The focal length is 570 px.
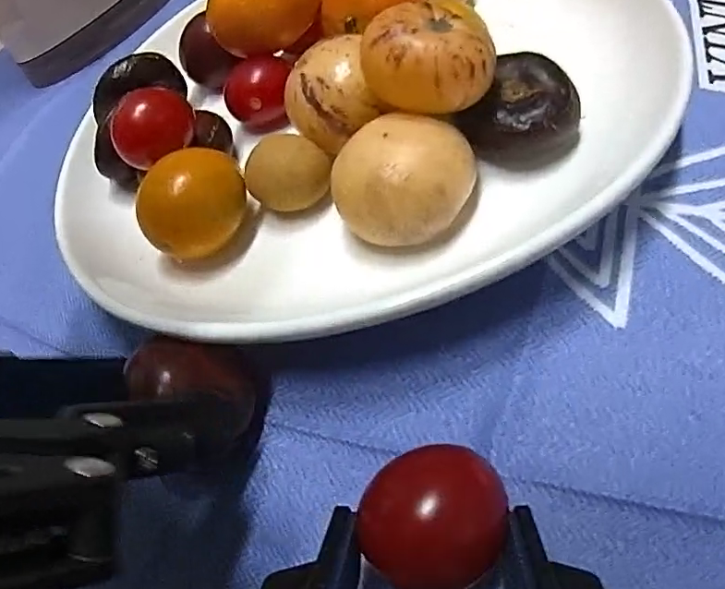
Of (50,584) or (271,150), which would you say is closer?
(50,584)

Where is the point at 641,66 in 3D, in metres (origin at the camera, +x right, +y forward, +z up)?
(0.097, 0.176, 0.087)

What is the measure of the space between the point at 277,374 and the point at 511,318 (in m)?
0.074

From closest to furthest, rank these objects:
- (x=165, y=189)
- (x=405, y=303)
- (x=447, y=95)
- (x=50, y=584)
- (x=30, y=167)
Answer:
(x=50, y=584) → (x=405, y=303) → (x=447, y=95) → (x=165, y=189) → (x=30, y=167)

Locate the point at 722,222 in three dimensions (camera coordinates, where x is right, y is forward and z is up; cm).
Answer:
(11.7, 16.0, 2.8)

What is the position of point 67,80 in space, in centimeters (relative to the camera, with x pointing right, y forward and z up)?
(-23.0, 37.9, 17.3)

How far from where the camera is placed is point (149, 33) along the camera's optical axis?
0.369m

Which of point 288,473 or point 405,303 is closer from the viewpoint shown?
point 405,303

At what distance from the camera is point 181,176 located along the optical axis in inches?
7.07

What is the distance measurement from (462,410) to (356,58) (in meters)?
0.119

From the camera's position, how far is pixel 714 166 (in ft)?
0.563

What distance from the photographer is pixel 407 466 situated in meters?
0.112

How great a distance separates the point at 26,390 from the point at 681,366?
0.190 metres

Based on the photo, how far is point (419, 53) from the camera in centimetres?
15.1

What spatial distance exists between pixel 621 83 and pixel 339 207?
0.369 feet

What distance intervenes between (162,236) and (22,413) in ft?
0.240

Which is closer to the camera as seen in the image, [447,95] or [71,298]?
[447,95]

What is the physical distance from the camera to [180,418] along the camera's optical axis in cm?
13.2

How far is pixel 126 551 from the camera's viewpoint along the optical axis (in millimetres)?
161

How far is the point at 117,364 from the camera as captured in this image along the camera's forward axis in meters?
0.173

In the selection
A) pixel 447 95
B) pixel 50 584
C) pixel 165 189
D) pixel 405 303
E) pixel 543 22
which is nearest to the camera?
pixel 50 584

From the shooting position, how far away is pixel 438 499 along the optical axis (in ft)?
0.339

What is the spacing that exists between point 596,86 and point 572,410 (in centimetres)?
12.5
